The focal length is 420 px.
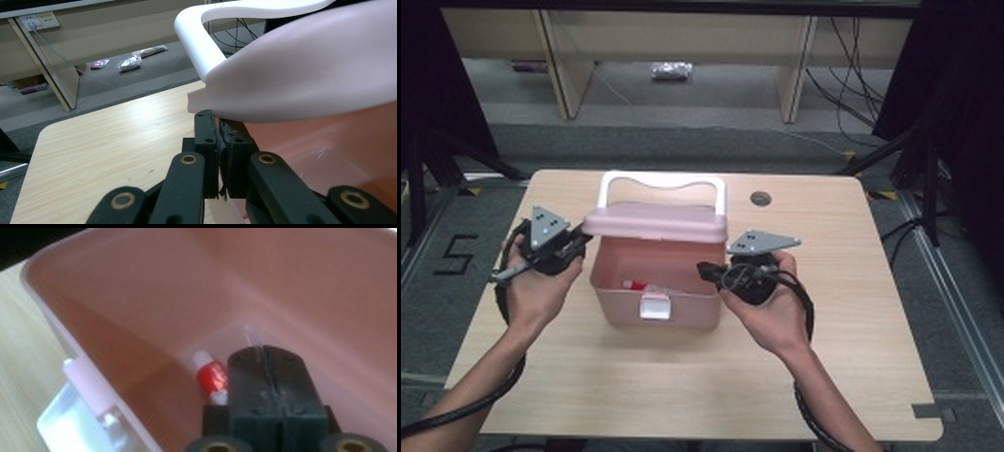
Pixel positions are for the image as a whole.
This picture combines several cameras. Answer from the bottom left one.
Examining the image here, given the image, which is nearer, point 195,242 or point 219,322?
point 195,242

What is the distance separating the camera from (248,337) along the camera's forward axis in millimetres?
346

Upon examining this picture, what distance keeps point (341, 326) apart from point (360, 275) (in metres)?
0.046

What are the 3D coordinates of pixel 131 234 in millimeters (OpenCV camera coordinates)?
(-40, -63, 260)

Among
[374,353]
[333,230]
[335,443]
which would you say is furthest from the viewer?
[374,353]

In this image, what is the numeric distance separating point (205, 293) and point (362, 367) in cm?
12.7

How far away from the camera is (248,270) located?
32.0 cm

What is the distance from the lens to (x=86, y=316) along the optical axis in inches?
10.55

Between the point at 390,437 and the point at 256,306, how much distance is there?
0.141 m

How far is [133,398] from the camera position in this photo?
0.318 metres

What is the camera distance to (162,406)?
0.309 metres

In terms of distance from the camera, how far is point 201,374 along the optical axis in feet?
0.995

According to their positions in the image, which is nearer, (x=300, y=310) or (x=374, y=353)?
(x=374, y=353)

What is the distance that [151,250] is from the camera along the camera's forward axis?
27.5cm

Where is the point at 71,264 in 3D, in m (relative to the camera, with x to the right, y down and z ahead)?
(-0.072, -0.043, 0.246)

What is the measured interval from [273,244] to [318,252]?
40 mm

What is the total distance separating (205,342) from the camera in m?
0.347
